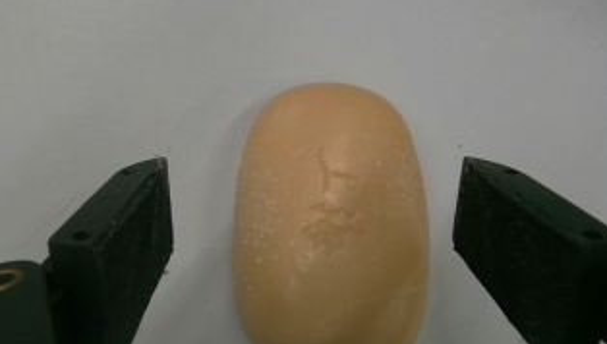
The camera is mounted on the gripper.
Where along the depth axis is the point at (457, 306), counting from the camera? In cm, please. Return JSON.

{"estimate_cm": 13.8}

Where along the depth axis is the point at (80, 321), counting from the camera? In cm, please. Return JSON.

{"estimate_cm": 6.6}

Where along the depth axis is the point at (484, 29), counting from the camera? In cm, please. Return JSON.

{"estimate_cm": 18.2}

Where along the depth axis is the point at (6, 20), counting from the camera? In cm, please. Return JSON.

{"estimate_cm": 16.9}

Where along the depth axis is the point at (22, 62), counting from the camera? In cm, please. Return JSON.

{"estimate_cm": 16.2}

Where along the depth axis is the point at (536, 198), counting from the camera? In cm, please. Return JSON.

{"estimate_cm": 8.3}

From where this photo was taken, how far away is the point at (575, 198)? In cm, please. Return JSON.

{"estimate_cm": 15.6}

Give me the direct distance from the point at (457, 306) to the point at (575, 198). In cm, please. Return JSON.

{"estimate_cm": 6.0}

